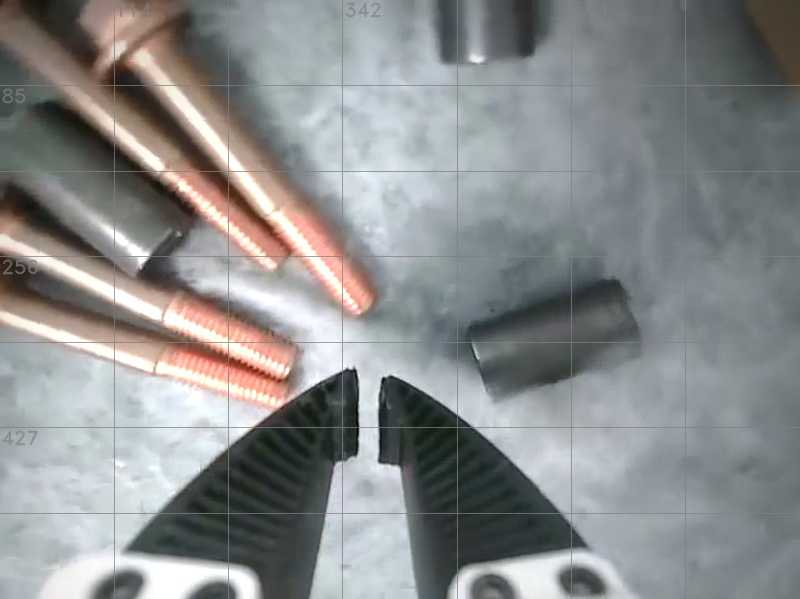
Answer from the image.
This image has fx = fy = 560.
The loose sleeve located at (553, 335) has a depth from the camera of 12.6 centimetres.
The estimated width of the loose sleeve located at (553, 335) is 1.9 centimetres.
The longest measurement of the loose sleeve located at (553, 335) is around 3.5 centimetres.
